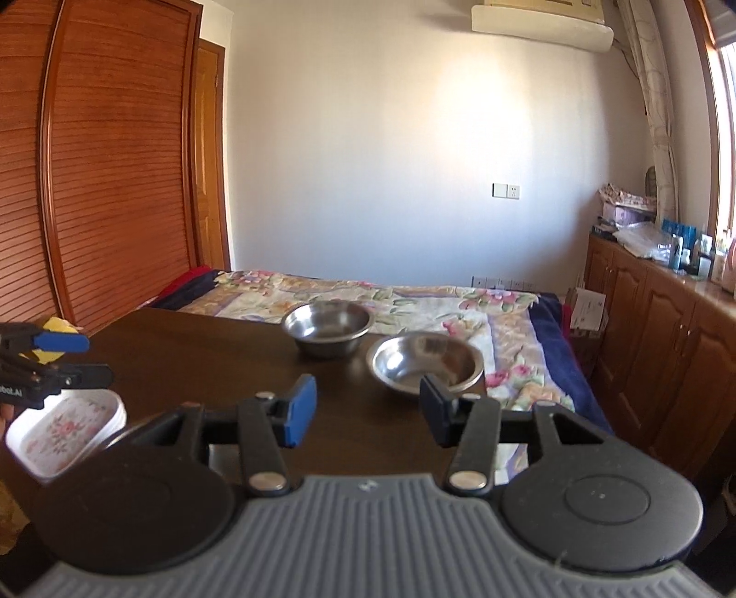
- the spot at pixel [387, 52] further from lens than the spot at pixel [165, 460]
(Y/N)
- Y
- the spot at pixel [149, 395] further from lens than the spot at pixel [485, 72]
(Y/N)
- N
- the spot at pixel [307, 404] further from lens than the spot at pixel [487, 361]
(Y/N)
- N
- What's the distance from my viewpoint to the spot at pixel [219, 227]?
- About 227.6 centimeters from the camera.
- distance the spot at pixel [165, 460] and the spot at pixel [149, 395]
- I get 39.0 centimeters.
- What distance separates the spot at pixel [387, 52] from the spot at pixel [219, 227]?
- approx 167.6 centimeters
